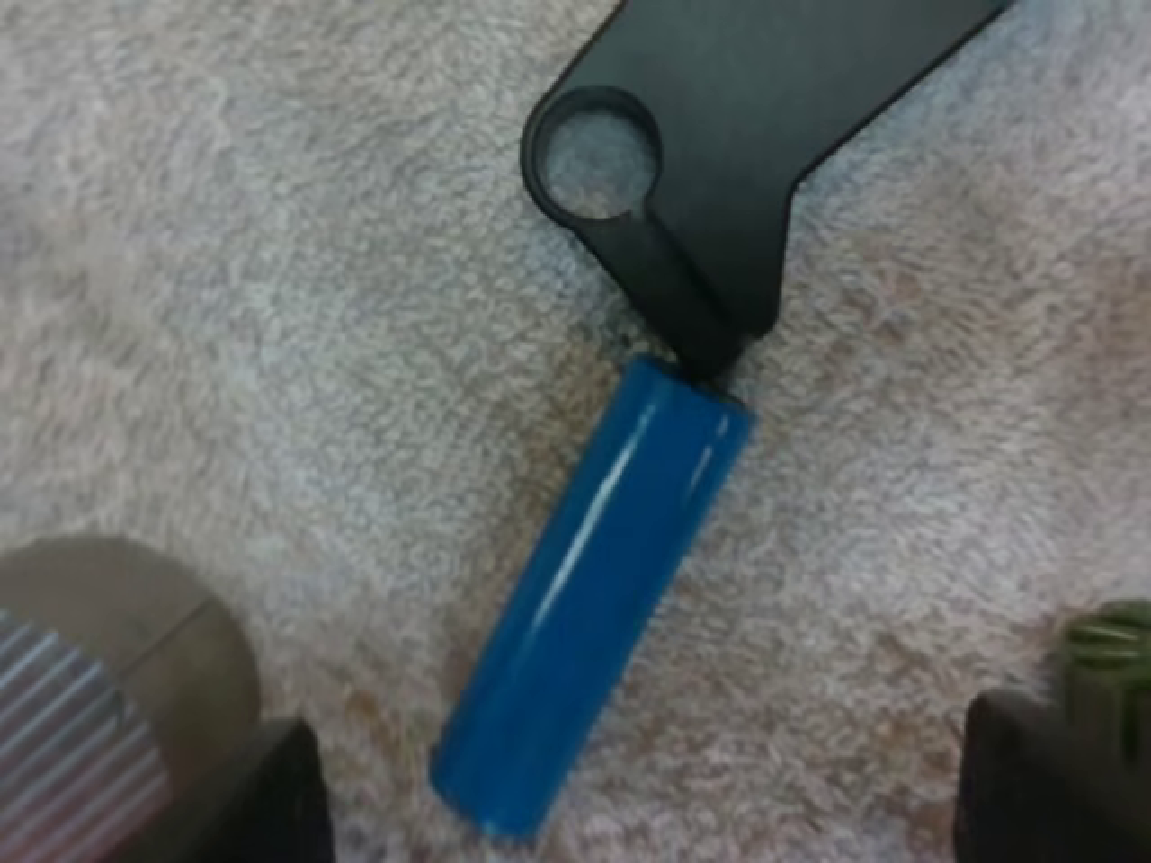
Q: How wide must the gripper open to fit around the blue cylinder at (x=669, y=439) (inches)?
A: 0.7 in
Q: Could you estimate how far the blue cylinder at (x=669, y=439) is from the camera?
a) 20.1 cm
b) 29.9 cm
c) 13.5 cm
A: c) 13.5 cm
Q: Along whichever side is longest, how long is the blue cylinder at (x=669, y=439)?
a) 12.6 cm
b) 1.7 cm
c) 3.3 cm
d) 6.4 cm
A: d) 6.4 cm
